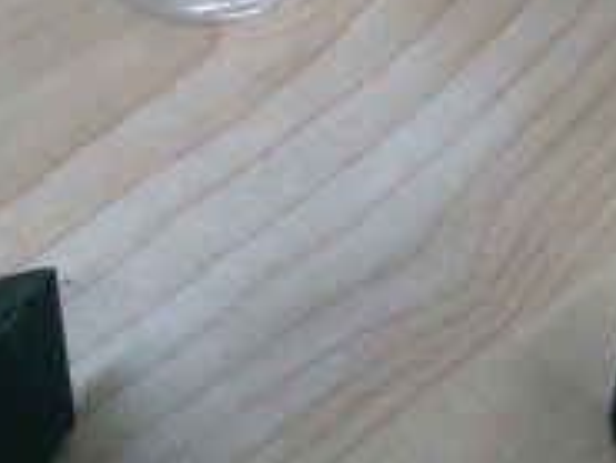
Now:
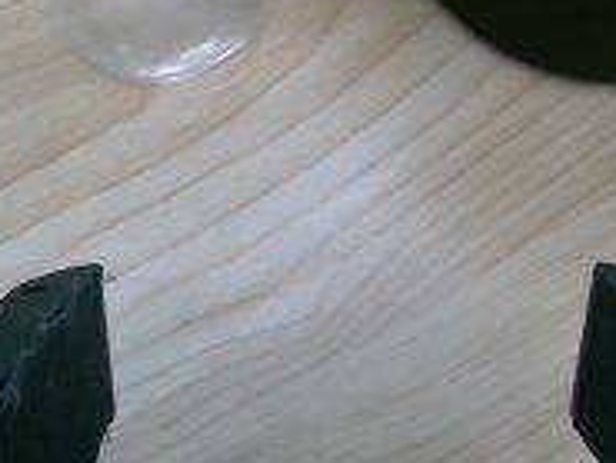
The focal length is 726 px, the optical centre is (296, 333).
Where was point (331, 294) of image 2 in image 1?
[486, 253]
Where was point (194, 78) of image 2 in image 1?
[269, 9]
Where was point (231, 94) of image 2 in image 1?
[314, 25]
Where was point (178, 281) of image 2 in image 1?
[296, 257]
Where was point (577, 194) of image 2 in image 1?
out of view
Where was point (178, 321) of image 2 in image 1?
[306, 306]
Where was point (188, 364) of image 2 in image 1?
[330, 359]
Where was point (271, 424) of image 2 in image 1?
[447, 423]
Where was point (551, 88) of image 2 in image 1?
out of view
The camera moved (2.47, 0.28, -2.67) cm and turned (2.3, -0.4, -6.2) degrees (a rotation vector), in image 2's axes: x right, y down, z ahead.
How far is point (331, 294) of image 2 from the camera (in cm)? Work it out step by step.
Match in image 1: (486, 253)
Lens distortion: small
Corrected for the turn = (486, 253) rotated by (-2.3, 0.4, 6.2) degrees = (497, 303)
Shift in x = 497 - 331 = 166 px
Pixels from centre = 497 - 296 = 201 px
Depth = (focal length * move right - pixels from centre * move ahead) / shift = (726 * 2.47 - 201 * (-2.67)) / 166 = (1793.22 - (-536.67)) / 166 = 2329.89 / 166 = 14.0 cm
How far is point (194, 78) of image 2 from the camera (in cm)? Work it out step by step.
Match in image 1: (269, 9)
Lens distortion: small
Corrected for the turn = (269, 9) rotated by (-2.3, 0.4, 6.2) degrees = (307, 43)
Shift in x = 307 - 194 = 113 px
Pixels from centre = 307 - 296 = 11 px
Depth = (focal length * move right - pixels from centre * move ahead) / shift = (726 * 2.47 - 11 * (-2.67)) / 113 = (1793.22 - (-29.37)) / 113 = 1822.59 / 113 = 16.1 cm
